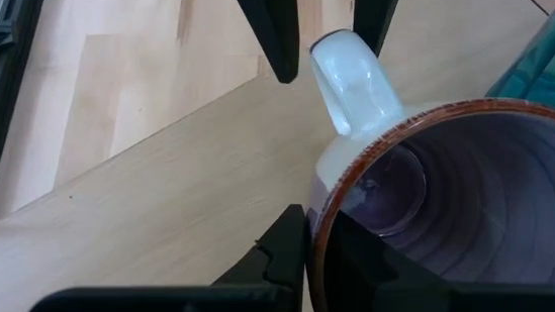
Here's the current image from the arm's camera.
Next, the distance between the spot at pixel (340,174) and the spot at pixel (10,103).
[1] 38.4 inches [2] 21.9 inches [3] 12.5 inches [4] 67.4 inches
[3] 12.5 inches
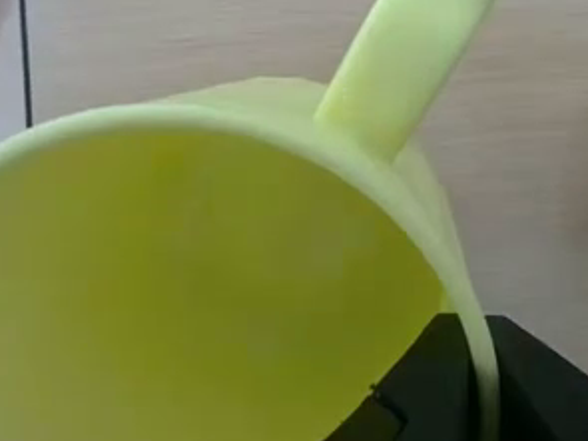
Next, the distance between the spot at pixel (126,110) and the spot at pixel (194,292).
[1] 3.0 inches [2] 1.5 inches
[1] 3.0 inches
